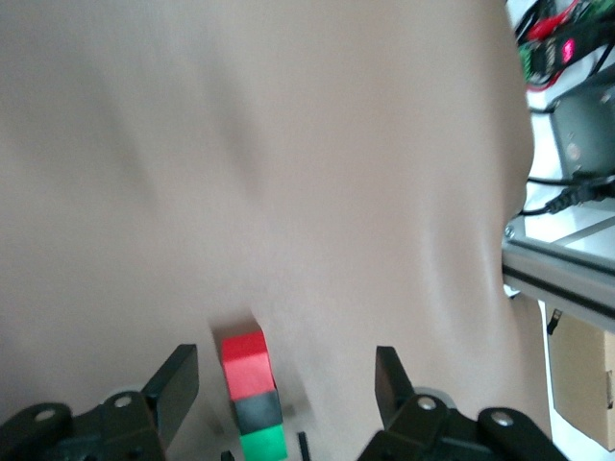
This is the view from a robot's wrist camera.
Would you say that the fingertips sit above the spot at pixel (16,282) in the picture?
No.

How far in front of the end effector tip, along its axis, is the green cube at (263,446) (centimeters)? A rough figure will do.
11 cm.

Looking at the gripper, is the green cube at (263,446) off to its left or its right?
Left.

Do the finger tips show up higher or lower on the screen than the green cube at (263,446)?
Higher.

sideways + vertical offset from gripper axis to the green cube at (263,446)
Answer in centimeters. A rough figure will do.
3 cm to the left / 11 cm down.

